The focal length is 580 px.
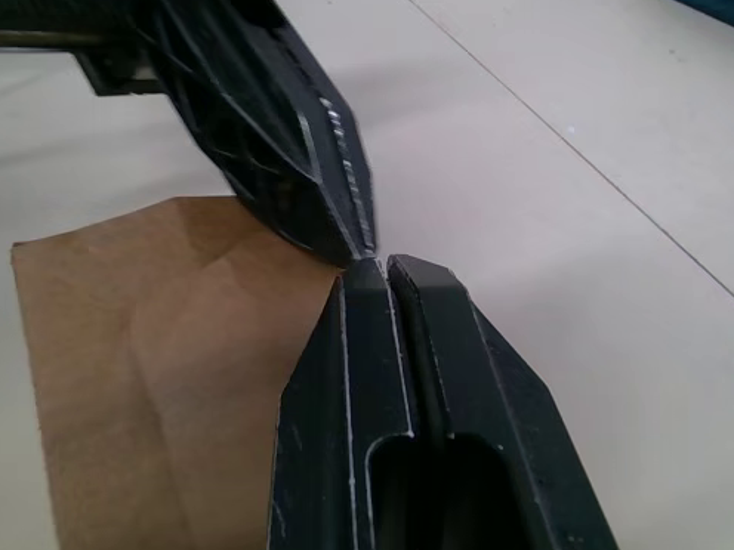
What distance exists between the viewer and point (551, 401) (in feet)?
0.221

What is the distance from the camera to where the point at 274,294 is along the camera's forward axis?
11.0 cm

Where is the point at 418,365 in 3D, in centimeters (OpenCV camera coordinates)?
(0.6, 1.1, 6.8)

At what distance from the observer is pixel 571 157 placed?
0.270m

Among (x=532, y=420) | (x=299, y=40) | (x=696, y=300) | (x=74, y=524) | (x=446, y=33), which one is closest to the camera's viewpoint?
(x=532, y=420)

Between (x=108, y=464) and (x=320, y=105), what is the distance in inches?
3.01

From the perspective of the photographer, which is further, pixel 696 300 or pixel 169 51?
pixel 696 300

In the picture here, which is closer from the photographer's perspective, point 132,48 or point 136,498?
point 136,498

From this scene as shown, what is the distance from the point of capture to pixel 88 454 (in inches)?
3.67

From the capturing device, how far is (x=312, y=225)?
11.2cm

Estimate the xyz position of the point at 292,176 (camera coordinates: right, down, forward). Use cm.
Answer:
(-1.4, -1.9, 10.9)

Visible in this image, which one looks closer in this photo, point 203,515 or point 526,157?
point 203,515

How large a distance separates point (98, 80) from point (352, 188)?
0.232 feet

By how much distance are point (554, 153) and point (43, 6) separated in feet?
0.716

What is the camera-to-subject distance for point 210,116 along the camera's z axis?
0.114 meters

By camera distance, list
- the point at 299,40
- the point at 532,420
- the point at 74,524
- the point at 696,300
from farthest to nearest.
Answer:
1. the point at 696,300
2. the point at 299,40
3. the point at 74,524
4. the point at 532,420

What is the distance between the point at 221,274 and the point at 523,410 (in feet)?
0.229

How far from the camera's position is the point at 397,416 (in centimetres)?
6.1

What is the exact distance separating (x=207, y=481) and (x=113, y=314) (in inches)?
1.64

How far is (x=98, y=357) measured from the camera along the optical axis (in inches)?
4.10

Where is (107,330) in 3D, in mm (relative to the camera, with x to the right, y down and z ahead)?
(-50, 11, 108)

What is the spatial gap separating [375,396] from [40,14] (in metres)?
0.110

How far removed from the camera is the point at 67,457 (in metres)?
0.094
